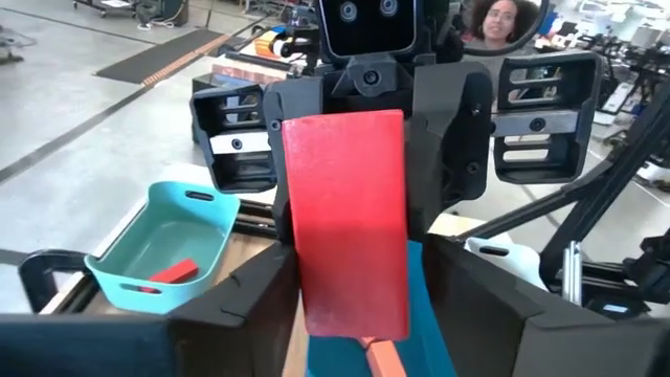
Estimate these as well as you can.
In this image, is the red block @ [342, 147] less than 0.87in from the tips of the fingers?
no
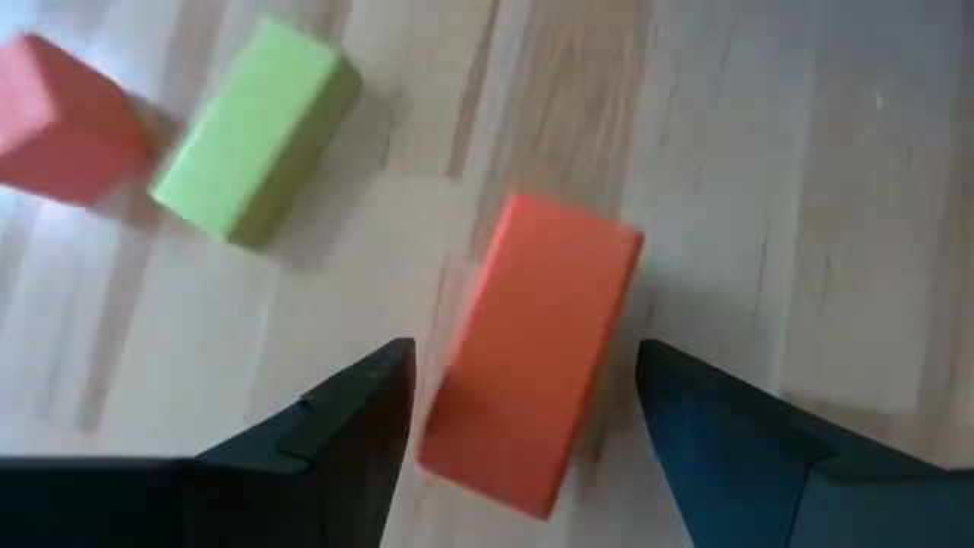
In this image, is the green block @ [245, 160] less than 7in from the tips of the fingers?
yes
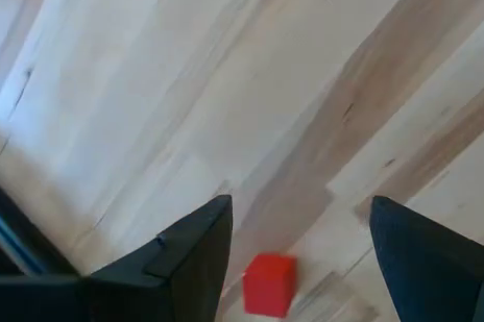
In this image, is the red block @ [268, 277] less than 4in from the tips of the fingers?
no
